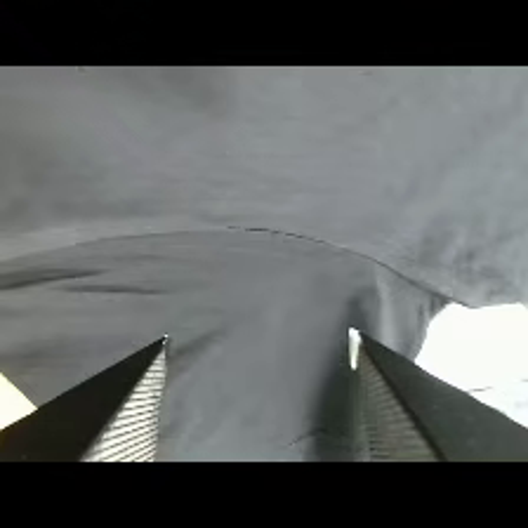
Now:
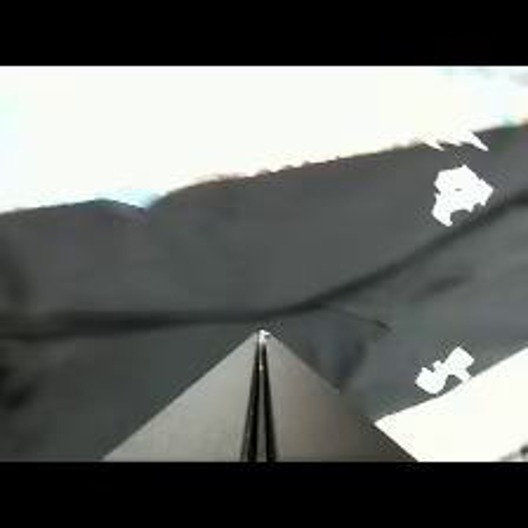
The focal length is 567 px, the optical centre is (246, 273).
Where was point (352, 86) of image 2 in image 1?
out of view
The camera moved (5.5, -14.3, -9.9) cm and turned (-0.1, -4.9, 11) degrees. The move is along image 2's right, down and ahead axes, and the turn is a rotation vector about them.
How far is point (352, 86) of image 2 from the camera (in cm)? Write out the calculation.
Same point in image 1: out of view, so can't triangulate
Depth: about 28.3 cm
